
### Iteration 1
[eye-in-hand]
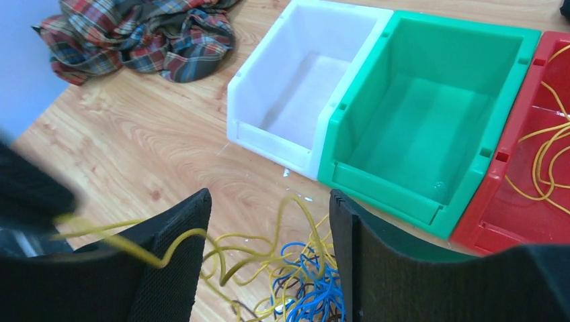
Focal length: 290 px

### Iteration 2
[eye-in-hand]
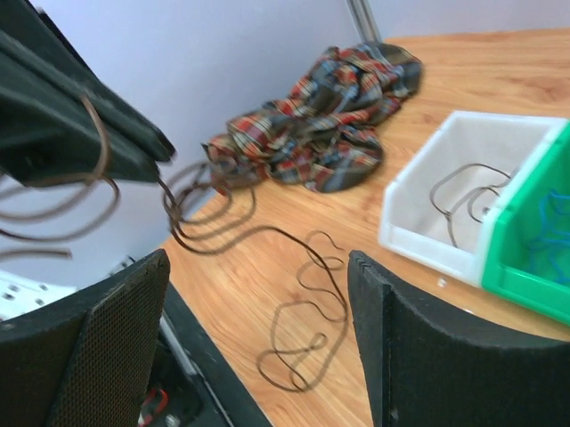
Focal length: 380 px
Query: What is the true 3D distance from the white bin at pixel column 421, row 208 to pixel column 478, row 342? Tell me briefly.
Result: About 42.2 centimeters, straight-line.
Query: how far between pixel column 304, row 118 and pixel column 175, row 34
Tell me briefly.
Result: Approximately 27.5 centimeters.
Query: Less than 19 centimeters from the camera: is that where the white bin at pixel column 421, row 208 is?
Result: No
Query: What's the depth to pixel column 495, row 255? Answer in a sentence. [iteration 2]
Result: The camera is 33.7 centimeters from pixel column 495, row 255.
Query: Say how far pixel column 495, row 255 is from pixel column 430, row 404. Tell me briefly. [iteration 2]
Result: Estimated: 30.5 centimeters.
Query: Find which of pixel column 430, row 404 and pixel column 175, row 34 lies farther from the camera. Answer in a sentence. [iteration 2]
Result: Pixel column 175, row 34 sits farther back.
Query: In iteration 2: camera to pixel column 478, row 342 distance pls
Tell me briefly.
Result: Close to 6.3 centimeters.
